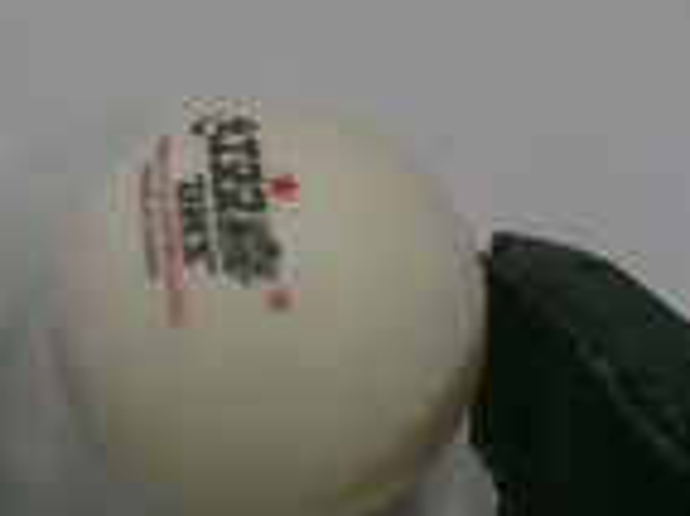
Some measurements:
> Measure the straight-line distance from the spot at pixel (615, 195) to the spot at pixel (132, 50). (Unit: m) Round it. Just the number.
0.07
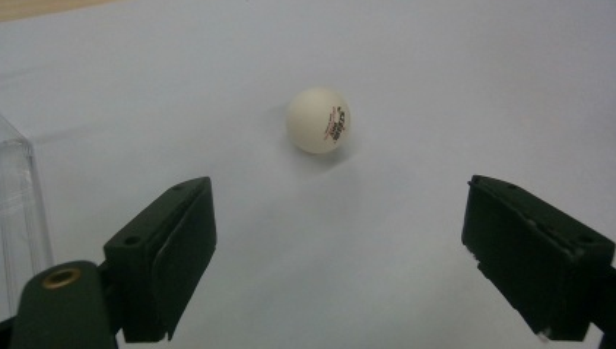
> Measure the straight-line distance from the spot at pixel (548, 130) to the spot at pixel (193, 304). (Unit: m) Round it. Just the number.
0.28
